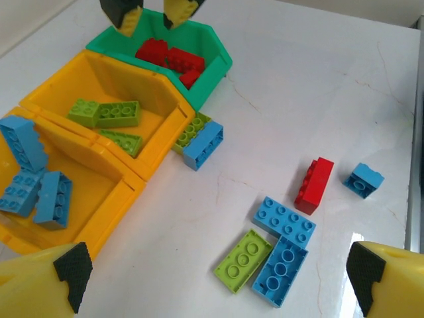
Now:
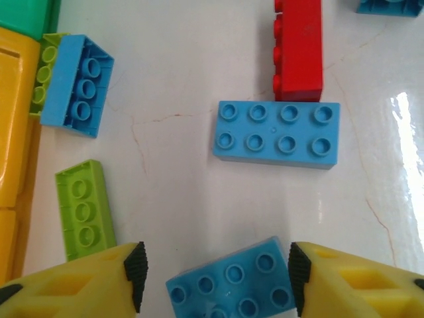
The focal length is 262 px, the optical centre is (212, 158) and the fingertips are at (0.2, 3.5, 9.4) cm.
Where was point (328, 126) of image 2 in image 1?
[308, 231]
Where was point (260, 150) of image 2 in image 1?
[276, 226]
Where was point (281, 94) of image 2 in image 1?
[300, 200]
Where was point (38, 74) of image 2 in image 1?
[186, 127]
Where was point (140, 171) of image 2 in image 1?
[213, 200]
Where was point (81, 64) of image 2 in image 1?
[213, 136]
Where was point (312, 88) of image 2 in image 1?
[314, 203]
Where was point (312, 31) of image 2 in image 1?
[323, 181]
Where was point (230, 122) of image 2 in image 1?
[268, 207]
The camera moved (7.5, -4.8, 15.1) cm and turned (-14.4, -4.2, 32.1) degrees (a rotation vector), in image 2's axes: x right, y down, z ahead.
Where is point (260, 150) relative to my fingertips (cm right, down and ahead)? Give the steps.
In image 1: (276, 226)
Lens distortion: small
Without the rotation = (276, 226) rotated by (14.4, 4.2, -32.1) degrees = (304, 113)
Parallax in x = 304 − 260 = 44 px
Pixels from centre = 304 − 212 = 92 px
Depth = (focal length × move right − pixels from centre × move ahead) ÷ parallax = (262 × 7.5 − 92 × 15.1) ÷ 44 = (1965 − 1389.2) ÷ 44 = 575.8 ÷ 44 = 13.1 cm
Right of the camera = (x − centre x) × depth ÷ focal length = (260 − 212) × 13.1 ÷ 262 = 2.4 cm
Down from the camera = (y − centre y) × depth ÷ focal length = (150 − 158) × 13.1 ÷ 262 = -0.4 cm
From the fingertips = (right, down, depth) − fingertips = (2.4, -0.4, 13.1) − (0.2, 3.5, 9.4) = (2.2, -3.9, 3.7) cm
Is that point where the fingertips would close? no
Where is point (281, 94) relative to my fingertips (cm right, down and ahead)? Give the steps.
In image 1: (300, 200)
Lens distortion: small
Without the rotation = (300, 200) rotated by (14.4, 4.2, -32.1) degrees = (313, 76)
Parallax in x = 313 − 281 = 32 px
Pixels from centre = 313 − 212 = 101 px
Depth = (focal length × move right − pixels from centre × move ahead) ÷ parallax = (262 × 7.5 − 101 × 15.1) ÷ 32 = (1965 − 1525.1) ÷ 32 = 439.9 ÷ 32 = 13.7 cm
Right of the camera = (x − centre x) × depth ÷ focal length = (281 − 212) × 13.7 ÷ 262 = 3.6 cm
Down from the camera = (y − centre y) × depth ÷ focal length = (94 − 158) × 13.7 ÷ 262 = -3.3 cm
From the fingertips = (right, down, depth) − fingertips = (3.6, -3.3, 13.7) − (0.2, 3.5, 9.4) = (3.4, -6.8, 4.3) cm
Is that point where the fingertips would close? no
